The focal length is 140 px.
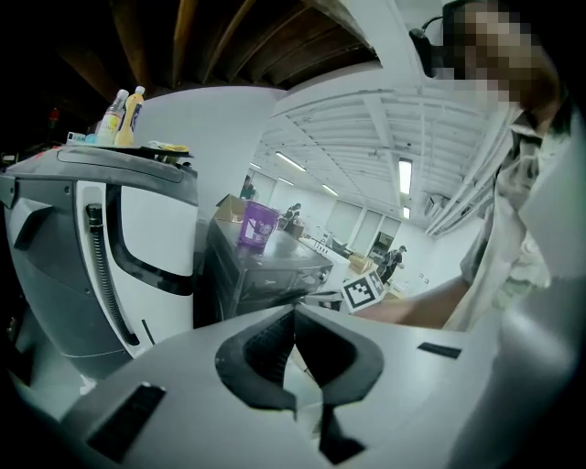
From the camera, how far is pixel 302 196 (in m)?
5.277

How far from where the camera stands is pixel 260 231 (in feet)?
1.961

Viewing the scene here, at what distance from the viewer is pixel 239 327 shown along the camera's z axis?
7.1cm

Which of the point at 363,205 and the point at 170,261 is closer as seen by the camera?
the point at 170,261

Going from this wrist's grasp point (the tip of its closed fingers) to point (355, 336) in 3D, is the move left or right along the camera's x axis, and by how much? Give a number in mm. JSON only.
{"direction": "right", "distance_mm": 25}

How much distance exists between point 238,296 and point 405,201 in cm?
461.3

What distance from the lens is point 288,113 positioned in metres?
2.082

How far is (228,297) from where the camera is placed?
482 mm

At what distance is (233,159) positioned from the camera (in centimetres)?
147.5

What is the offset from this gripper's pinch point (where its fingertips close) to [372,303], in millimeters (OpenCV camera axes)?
(149, 79, 125)

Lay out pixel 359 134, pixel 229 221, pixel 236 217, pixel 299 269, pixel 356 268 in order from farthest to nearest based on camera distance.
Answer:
pixel 356 268, pixel 359 134, pixel 236 217, pixel 229 221, pixel 299 269

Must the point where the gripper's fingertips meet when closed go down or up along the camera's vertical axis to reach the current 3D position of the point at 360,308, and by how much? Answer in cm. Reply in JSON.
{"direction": "down", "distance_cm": 9.2}

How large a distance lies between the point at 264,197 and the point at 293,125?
10.764 feet

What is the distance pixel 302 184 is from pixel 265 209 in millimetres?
4806

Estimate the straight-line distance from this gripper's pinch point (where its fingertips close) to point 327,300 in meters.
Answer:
0.234

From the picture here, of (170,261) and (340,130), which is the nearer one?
(170,261)

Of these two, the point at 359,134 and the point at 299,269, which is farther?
the point at 359,134

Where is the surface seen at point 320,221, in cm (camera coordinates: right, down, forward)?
(103.0, -58.1, 509.7)

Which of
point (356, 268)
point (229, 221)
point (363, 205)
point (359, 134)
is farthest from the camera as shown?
point (363, 205)

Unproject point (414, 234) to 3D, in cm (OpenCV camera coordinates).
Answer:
(417.3, -5.9, 382.7)

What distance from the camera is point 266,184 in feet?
17.554

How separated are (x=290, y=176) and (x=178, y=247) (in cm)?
523.3

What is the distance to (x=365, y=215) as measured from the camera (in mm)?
4815

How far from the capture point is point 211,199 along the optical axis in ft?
4.872

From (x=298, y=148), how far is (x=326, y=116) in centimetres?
182.6

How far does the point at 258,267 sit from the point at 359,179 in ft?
13.661

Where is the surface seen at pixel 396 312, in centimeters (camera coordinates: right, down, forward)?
(20.6, 15.1, 21.4)
